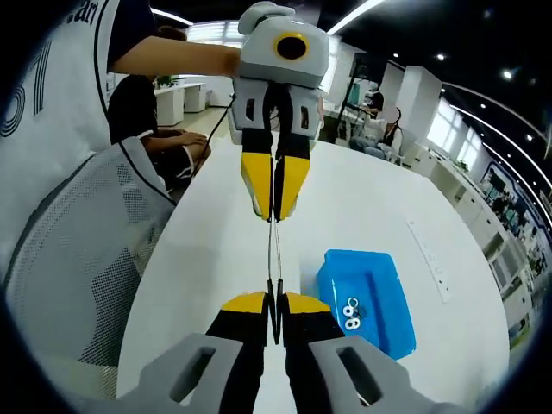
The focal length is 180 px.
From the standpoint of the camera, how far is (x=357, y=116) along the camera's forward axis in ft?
6.391

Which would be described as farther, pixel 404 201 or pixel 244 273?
pixel 404 201

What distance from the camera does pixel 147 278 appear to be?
19.7 centimetres

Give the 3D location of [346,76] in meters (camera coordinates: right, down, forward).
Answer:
(1.562, -3.088, 3.116)

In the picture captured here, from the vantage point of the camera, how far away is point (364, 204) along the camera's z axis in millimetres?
439

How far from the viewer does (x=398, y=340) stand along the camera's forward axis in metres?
0.166

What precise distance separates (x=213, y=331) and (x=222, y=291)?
17.2cm

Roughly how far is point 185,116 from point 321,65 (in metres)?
4.167

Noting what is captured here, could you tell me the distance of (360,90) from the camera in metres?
1.412

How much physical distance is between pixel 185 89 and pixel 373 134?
3.699 m

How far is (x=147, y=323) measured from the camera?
0.152m

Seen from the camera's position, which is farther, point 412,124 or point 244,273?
point 412,124

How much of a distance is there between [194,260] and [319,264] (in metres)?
0.194

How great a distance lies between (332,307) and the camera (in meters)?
0.192

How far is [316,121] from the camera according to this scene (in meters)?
0.140

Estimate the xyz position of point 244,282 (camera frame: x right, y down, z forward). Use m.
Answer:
(-0.046, 0.098, 0.234)

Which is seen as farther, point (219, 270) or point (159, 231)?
point (159, 231)
